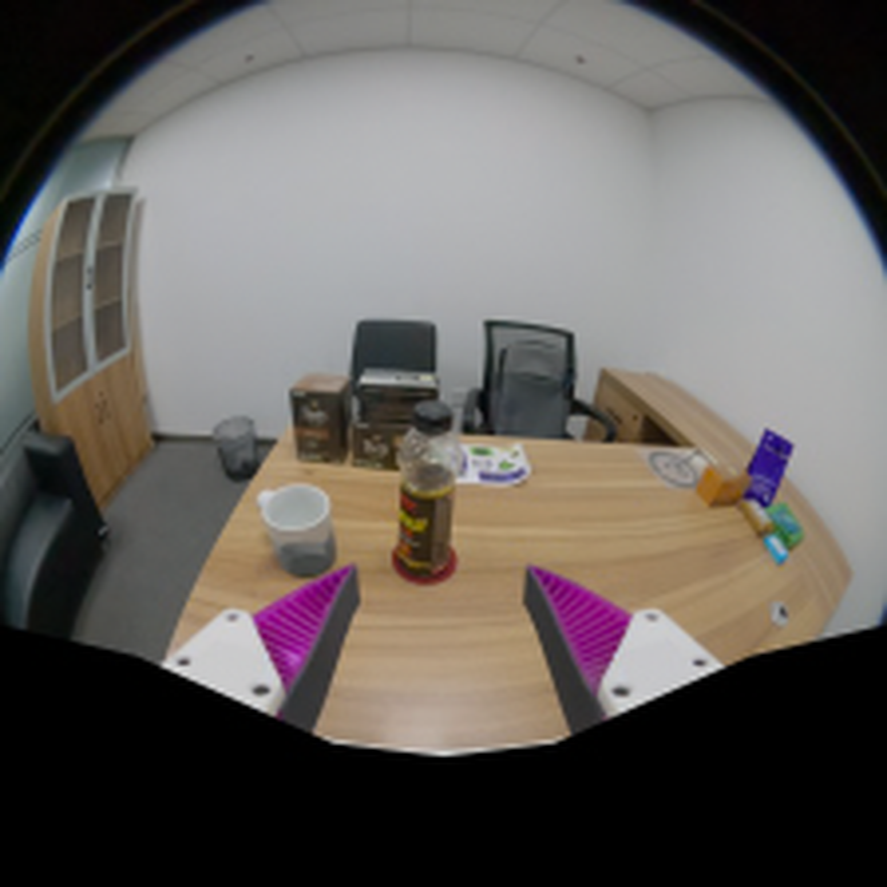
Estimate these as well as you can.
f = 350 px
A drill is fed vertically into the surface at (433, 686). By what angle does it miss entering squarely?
Around 0 deg.
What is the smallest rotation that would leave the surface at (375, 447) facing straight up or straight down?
Around 87 deg.
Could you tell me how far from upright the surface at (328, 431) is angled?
Around 0 deg.
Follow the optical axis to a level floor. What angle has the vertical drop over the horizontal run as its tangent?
Around 30 deg.
